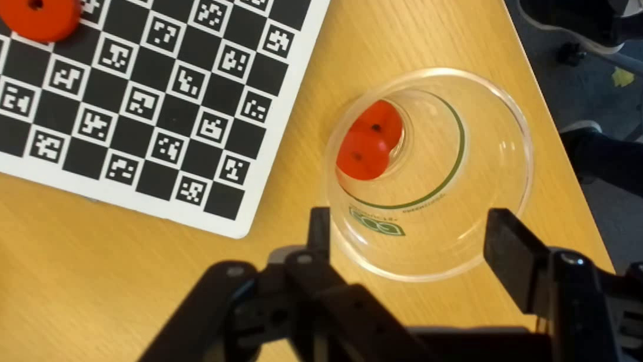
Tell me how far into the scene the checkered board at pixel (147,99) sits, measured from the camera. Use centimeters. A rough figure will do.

24cm

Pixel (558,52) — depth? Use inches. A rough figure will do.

53in

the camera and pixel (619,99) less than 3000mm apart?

Yes

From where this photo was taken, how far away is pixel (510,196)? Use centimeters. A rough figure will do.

19cm

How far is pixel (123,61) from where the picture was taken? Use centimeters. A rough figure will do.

24cm

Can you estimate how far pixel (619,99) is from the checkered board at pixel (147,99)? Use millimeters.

1609mm

